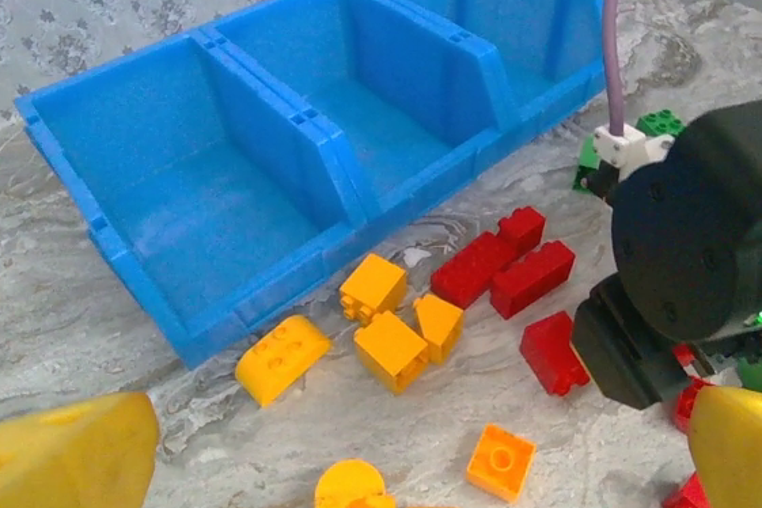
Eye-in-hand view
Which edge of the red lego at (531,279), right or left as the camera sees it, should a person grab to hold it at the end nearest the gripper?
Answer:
left
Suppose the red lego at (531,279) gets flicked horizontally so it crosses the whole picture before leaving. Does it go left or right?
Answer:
left
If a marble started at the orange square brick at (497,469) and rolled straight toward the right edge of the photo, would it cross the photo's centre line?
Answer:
no
